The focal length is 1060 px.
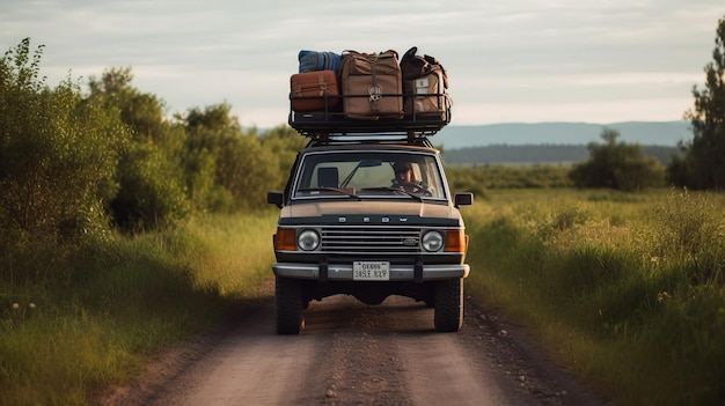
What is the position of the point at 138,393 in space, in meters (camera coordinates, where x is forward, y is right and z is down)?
(8.15, -1.73, 1.47)

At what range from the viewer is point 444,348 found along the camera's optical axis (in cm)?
1012

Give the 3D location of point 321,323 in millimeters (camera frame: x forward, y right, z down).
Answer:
(12062, -469, 1374)

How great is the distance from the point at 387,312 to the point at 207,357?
3723 millimetres

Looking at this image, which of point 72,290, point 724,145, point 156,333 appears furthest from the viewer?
point 724,145

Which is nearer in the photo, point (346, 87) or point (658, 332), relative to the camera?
point (658, 332)

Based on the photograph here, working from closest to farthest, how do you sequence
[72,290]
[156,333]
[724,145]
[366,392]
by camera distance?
[366,392], [156,333], [72,290], [724,145]

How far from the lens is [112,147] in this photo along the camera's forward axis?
18422 mm

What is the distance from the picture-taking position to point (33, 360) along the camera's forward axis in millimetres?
8375

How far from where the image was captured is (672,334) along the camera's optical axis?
327 inches

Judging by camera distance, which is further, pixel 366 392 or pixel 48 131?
pixel 48 131

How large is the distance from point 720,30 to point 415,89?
33954mm

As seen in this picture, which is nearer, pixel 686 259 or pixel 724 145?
pixel 686 259

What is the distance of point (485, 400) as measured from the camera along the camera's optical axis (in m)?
7.70

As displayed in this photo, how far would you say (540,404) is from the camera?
7594 mm

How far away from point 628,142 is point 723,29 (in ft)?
102

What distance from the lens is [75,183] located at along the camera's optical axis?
15.9 meters

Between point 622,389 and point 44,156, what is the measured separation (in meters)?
10.1

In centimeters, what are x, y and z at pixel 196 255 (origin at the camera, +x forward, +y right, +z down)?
(1656, -260, 82)

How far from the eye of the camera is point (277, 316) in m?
11.0

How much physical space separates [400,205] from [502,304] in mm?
2700

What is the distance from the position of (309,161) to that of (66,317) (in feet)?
10.6

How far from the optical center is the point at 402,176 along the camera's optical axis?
468 inches
